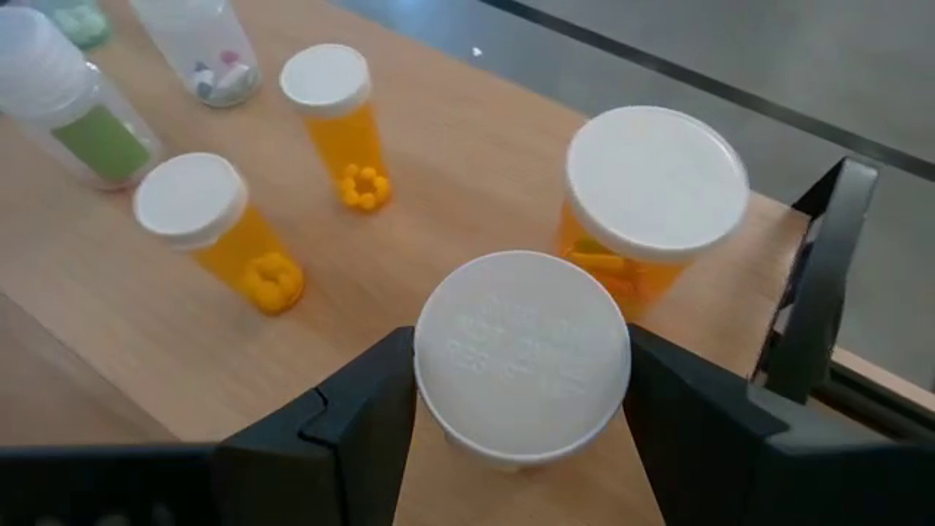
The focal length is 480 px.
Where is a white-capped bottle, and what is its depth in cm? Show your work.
Pixel: (522, 355)
Opposite edges: (414, 357), (630, 357)
Span in the image = 630 - 414 = 216 px
Real span ≈ 4.3 cm
Distance = focal length * real span / span in the image = 480 * 4.3 / 216 = 9.6 cm
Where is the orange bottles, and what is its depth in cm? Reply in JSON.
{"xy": [219, 231], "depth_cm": 12.2}
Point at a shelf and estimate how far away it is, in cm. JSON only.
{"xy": [437, 190], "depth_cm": 18.9}
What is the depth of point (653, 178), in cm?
11.3
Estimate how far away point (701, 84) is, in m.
1.475
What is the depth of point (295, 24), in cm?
23.2
